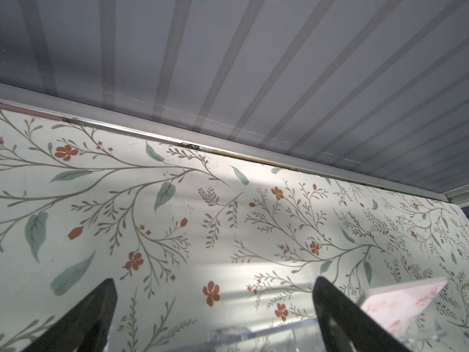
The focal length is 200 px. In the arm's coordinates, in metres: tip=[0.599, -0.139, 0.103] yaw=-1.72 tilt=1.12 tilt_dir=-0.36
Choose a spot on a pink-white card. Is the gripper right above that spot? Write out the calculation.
Pink-white card: pixel (393, 304)
Going straight down, the gripper lands at: (170, 304)
Error right in the picture ~ 0.115 m
Error up in the picture ~ -0.005 m
Picture right, in the arm's axes = (cos(yaw), sin(yaw)) = (cos(-1.72), sin(-1.72)) = (-0.149, -0.989)
Picture up, in the arm's axes = (-sin(yaw), cos(yaw)) = (0.989, -0.149)
Move = error right * picture right + error up * picture up = 0.115 * (-0.149, -0.989) + (-0.005) * (0.989, -0.149) = (-0.022, -0.113) m
New position = tip + move = (0.599, -0.139) + (-0.022, -0.113) = (0.577, -0.252) m
Length of the move = sqrt((-0.022)**2 + (-0.113)**2) = 0.115 m
Lined up (within 0.02 m)? 0.115 >= 0.02, so no
